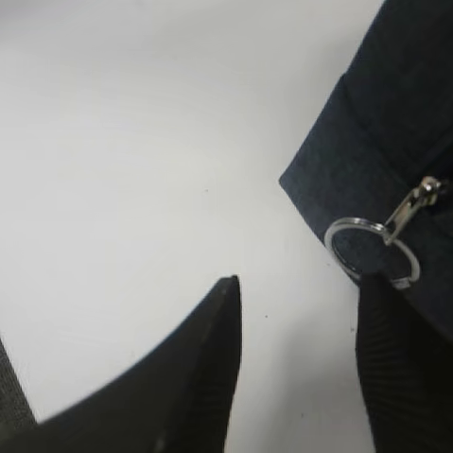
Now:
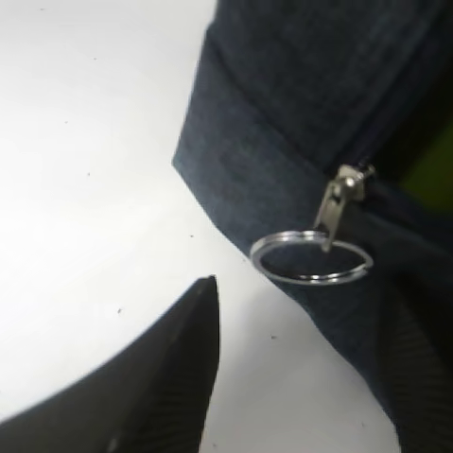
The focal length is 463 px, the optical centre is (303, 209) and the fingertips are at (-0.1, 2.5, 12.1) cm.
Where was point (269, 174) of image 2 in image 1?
[365, 186]
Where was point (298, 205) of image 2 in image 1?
[380, 211]
